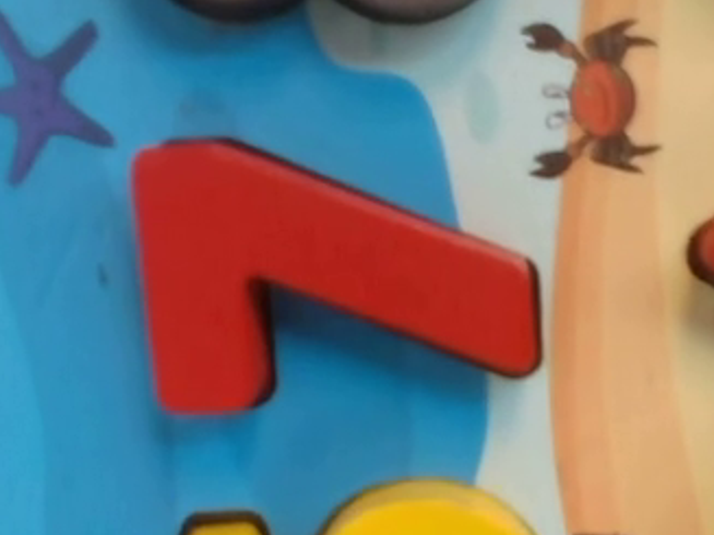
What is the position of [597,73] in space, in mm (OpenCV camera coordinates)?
(23, -18, 127)

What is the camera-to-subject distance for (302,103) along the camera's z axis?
132 millimetres

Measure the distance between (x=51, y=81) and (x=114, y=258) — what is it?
19mm

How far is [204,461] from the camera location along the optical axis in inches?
5.47

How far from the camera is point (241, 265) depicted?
5.04 inches

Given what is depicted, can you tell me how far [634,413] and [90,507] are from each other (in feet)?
0.191

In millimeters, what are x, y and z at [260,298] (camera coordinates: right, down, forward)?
(-9, 3, 131)

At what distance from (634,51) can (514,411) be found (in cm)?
3.7

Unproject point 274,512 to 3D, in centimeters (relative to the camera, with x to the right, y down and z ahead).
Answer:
(-0.9, 2.6, 13.8)

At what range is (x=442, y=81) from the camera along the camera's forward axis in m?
0.130

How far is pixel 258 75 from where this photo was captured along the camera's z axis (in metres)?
0.133

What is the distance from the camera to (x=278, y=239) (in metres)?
0.127

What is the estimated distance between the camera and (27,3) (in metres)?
0.137

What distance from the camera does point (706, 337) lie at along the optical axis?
0.128m

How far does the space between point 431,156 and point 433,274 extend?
13 mm

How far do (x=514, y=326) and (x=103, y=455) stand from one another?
0.153ft

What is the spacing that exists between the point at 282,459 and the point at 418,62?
43 millimetres

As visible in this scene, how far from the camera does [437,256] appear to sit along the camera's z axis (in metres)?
0.125
